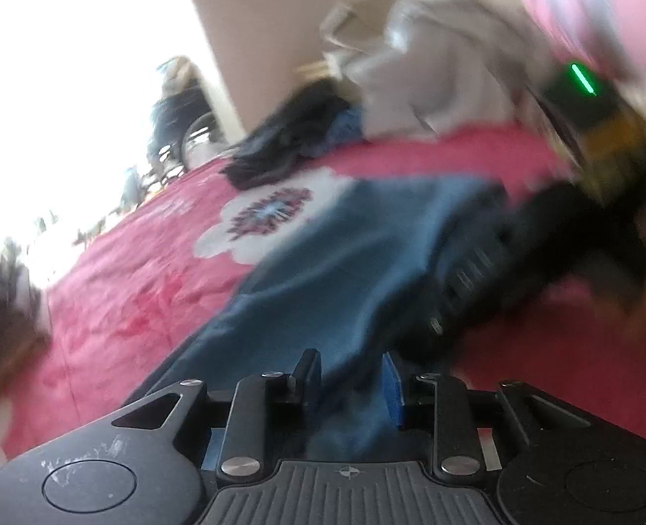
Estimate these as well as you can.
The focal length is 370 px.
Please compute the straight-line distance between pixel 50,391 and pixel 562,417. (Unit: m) 0.520 meters
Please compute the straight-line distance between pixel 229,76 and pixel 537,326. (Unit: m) 1.882 meters
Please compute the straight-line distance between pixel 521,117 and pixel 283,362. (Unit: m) 0.518 meters
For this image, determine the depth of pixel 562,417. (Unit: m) 0.071 meters
